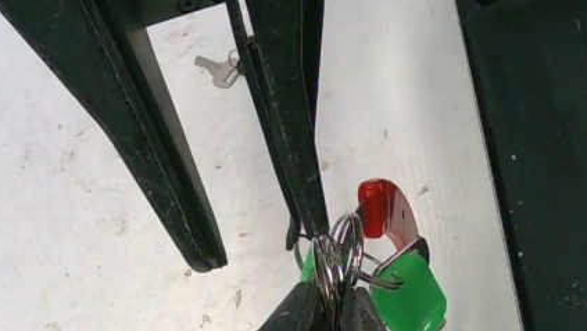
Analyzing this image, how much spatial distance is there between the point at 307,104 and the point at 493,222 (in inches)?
7.86

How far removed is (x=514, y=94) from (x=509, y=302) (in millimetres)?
125

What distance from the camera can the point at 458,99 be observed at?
0.356 meters

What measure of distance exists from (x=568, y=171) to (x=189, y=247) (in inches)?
8.96

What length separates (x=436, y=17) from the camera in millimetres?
399

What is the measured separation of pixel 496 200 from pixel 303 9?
0.213 m

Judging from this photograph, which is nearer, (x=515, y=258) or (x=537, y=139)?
(x=515, y=258)

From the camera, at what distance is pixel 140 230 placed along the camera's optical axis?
421mm

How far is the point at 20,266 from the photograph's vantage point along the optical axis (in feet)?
1.505

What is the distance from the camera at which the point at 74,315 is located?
1.338 ft

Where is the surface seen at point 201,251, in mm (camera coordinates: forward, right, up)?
(146, -22, -21)

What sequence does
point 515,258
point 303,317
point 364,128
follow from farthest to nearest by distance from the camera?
point 364,128, point 515,258, point 303,317

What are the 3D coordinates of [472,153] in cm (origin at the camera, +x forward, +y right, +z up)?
(33.2, 10.1, 0.7)

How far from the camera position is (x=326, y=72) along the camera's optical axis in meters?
0.419

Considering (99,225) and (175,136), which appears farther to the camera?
(99,225)

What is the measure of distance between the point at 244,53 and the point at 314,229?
0.045 meters

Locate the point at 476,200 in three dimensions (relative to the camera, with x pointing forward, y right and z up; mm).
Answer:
(316, 99, -19)

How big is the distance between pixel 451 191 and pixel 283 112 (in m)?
0.209

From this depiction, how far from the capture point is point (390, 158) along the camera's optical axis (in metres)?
0.356

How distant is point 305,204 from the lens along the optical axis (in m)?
0.145

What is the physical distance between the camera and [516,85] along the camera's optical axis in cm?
34.1

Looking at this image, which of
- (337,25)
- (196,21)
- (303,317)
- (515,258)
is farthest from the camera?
(196,21)

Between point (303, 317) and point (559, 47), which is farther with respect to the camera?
point (559, 47)
